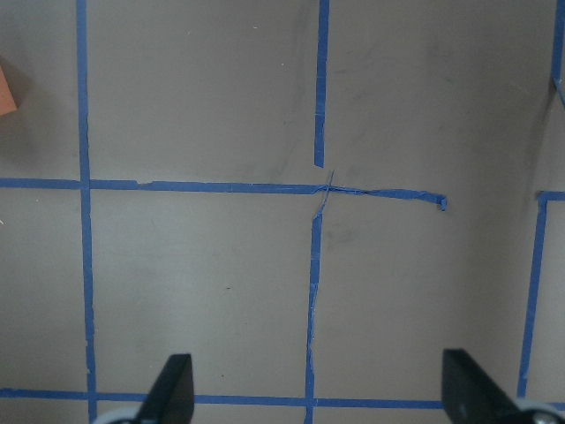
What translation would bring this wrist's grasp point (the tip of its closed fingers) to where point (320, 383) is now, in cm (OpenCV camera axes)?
(2.9, 13.3, 29.9)

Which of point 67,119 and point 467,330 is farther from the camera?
point 467,330

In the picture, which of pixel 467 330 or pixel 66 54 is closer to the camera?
pixel 66 54

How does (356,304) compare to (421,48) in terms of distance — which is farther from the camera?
(356,304)

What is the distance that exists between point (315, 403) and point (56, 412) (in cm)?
29.6

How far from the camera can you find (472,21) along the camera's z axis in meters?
0.406

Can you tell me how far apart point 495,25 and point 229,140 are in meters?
0.290

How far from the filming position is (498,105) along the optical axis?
0.417 metres

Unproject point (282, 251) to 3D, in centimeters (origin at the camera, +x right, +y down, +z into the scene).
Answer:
(-0.1, 4.1, 44.0)

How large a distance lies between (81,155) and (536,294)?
1.668 ft

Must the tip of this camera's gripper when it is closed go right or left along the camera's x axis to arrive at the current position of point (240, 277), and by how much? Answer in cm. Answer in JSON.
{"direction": "left", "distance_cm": 5.9}

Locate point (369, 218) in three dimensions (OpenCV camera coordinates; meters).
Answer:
(0.091, 0.005, 0.435)

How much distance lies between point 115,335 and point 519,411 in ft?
1.418

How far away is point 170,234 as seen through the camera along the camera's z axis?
0.438 meters

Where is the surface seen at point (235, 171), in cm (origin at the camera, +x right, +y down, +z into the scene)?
(-5.1, -4.4, 42.9)

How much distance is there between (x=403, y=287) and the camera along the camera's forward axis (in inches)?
17.49

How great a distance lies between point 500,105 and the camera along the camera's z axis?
417 millimetres

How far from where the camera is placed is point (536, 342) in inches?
17.79

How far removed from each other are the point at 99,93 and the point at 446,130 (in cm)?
35.8

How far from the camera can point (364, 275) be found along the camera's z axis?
1.453ft

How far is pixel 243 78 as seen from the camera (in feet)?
1.363

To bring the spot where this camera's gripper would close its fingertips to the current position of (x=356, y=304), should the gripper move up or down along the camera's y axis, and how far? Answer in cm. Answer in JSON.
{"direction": "down", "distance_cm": 4.1}

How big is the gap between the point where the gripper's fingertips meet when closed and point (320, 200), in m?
0.282

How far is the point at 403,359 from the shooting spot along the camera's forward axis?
45.5 cm

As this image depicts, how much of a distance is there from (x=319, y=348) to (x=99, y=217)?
27.7 centimetres
